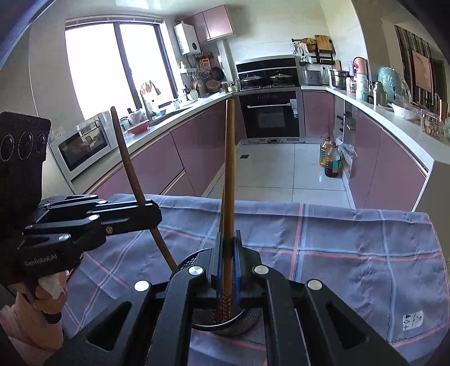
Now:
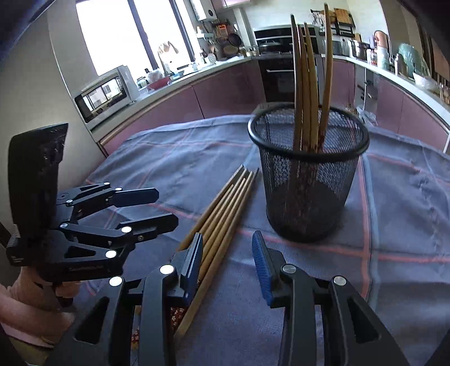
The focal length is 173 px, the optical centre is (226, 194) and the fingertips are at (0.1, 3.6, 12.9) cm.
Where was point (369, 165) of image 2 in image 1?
[303, 267]
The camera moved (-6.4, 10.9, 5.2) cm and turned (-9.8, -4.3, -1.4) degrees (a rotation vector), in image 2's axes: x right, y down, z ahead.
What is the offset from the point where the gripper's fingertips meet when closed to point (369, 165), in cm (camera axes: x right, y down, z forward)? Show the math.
Same point in image 1: (303, 267)
Lens distortion: too large to triangulate
Estimated depth ≈ 17.4 cm
Right of the camera ≈ 19.8 cm
Down from the camera ≈ -4.0 cm
Offset = (right, down, depth) - fingertips = (19.8, -4.0, 17.4) - (0.1, 3.6, 12.9) = (19.7, -7.6, 4.5) cm
Between the fingers? no
